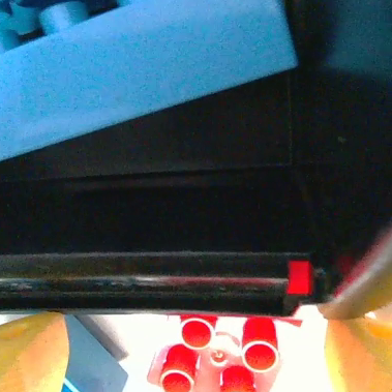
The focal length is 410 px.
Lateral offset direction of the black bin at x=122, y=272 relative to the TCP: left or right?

left

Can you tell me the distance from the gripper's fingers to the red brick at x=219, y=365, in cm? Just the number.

2.0

